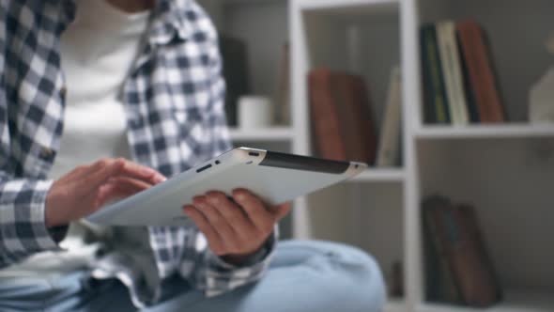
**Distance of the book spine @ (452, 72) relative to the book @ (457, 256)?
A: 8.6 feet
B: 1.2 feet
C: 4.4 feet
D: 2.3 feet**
B

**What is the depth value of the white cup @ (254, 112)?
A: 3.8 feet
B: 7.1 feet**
B

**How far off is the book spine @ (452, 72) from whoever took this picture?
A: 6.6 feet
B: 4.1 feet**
A

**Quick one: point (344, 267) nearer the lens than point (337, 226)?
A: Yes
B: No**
A

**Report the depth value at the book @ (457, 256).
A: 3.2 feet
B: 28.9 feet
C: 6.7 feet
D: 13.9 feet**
C

